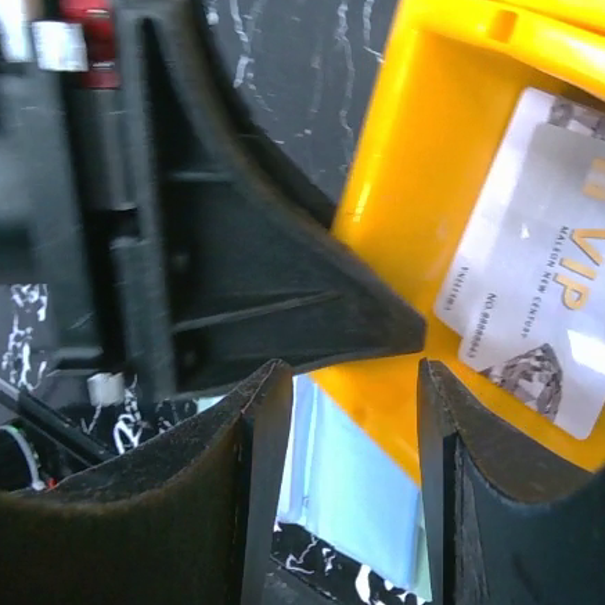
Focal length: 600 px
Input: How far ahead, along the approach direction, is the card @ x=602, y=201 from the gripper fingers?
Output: 0.055 metres
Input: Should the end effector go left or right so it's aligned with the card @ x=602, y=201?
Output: Right
